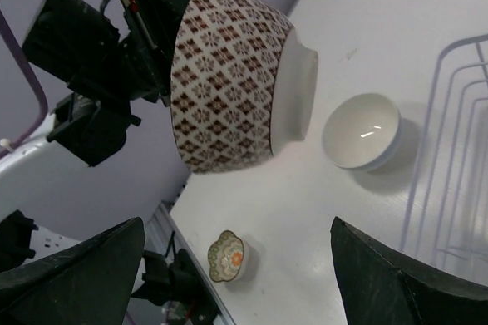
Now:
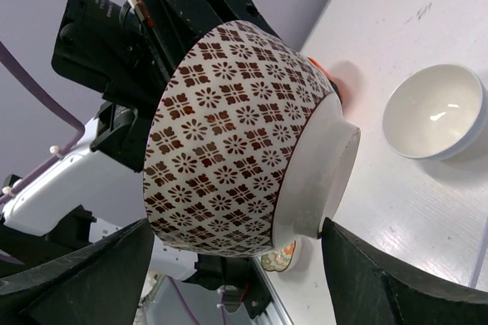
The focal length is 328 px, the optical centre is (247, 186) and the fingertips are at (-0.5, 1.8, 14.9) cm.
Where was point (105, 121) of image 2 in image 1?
[61, 118]
